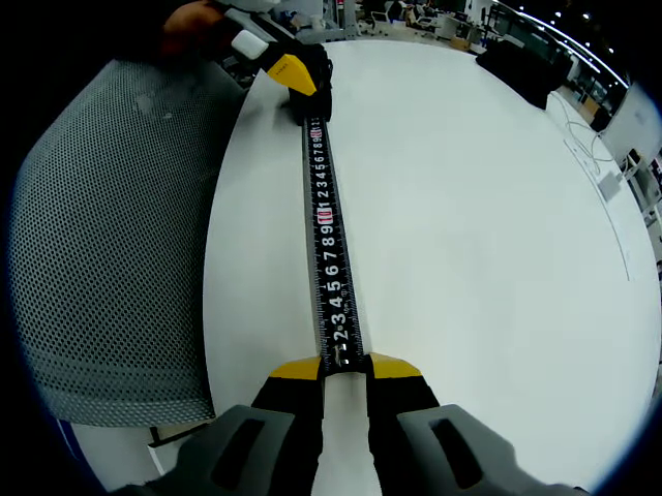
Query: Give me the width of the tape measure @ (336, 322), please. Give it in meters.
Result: 0.024
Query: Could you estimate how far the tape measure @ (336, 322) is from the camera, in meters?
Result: 0.121
